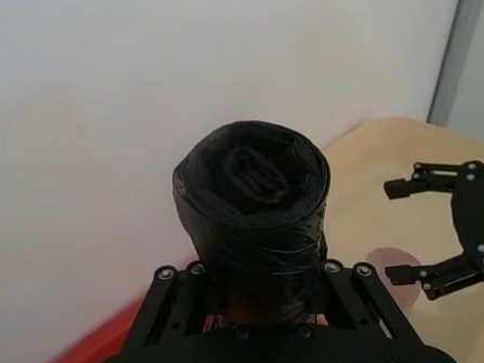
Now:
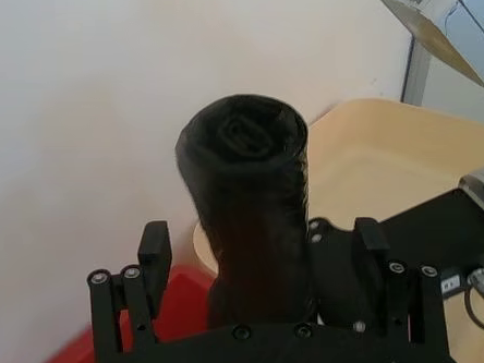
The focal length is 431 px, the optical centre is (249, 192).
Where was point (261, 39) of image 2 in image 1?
[301, 56]
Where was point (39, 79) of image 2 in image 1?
[114, 80]
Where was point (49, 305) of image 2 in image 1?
[99, 280]
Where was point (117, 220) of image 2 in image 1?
[162, 210]
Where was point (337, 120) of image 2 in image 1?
[364, 136]
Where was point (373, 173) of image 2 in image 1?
hidden
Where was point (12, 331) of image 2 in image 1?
[67, 300]
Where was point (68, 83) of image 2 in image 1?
[136, 85]
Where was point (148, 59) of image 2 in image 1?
[203, 68]
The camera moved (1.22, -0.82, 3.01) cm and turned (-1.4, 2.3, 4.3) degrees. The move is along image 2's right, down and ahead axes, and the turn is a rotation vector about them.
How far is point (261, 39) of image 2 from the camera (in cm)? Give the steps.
Match in image 1: (301, 56)
Lens distortion: small
Corrected for the turn = (301, 56) rotated by (1.4, -2.3, -4.3) degrees = (273, 42)
Disparity in x = 273 - 261 = 12 px
Pixels from centre = 273 - 249 = 24 px
Depth = (focal length · move right - pixels from centre · move ahead) / disparity = (431 · 1.22 - 24 · 3.01) / 12 = (525.82 - 72.24) / 12 = 453.58 / 12 = 37.8 cm
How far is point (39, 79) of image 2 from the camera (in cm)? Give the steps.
Match in image 1: (114, 80)
Lens distortion: small
Corrected for the turn = (114, 80) rotated by (1.4, -2.3, -4.3) degrees = (85, 78)
Disparity in x = 85 - 39 = 46 px
Pixels from centre = 85 - 249 = -164 px
Depth = (focal length · move right - pixels from centre · move ahead) / disparity = (431 · 1.22 - (-164) · 3.01) / 46 = (525.82 - (-493.64)) / 46 = 1019.46 / 46 = 22.2 cm
